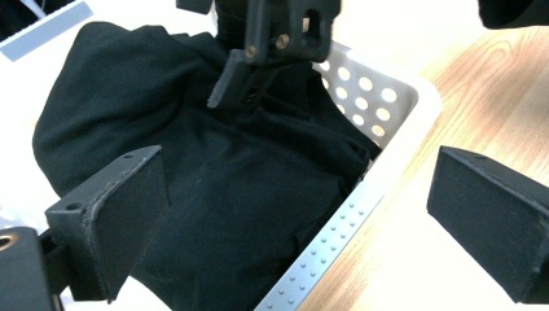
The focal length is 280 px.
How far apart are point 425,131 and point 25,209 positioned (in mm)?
301

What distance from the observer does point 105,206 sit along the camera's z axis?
0.061 meters

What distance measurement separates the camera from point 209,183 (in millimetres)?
171

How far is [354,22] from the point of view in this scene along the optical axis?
11.98 inches

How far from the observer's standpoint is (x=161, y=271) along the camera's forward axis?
0.148 m

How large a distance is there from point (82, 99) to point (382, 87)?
18.7 cm

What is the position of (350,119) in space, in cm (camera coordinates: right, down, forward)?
(5.2, -2.5, 19.2)

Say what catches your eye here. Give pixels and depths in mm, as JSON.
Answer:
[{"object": "garment", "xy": [233, 195], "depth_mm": 162}]

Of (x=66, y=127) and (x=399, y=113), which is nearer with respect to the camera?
(x=399, y=113)

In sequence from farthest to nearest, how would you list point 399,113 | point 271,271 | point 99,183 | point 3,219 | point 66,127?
point 3,219 > point 66,127 > point 399,113 > point 271,271 > point 99,183

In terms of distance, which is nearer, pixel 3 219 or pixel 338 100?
pixel 338 100

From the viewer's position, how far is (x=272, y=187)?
0.541 feet

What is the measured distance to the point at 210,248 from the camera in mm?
141

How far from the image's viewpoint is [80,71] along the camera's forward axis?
0.180 m

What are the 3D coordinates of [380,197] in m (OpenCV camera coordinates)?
(0.042, 0.017, 0.112)

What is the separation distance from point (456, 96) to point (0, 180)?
405 millimetres

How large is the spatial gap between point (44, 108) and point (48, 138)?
0.024 meters

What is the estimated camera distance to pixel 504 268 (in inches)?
2.62
